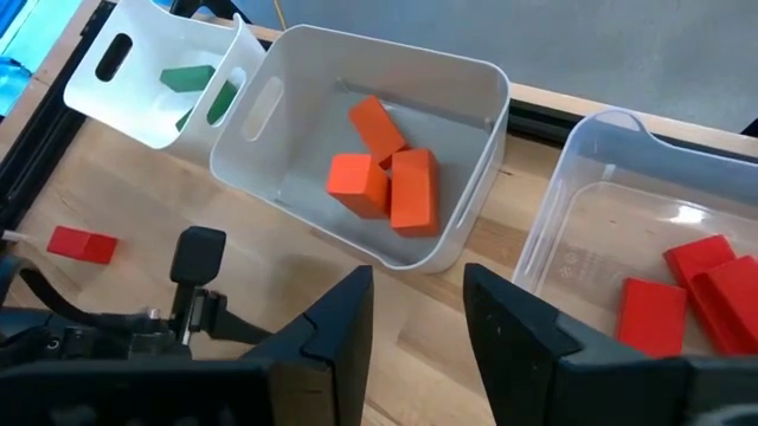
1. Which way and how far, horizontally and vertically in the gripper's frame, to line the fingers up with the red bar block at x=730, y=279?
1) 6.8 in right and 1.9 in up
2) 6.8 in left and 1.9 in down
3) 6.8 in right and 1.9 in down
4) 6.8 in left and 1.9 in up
3
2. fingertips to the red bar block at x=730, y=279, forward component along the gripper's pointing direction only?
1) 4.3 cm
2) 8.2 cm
2
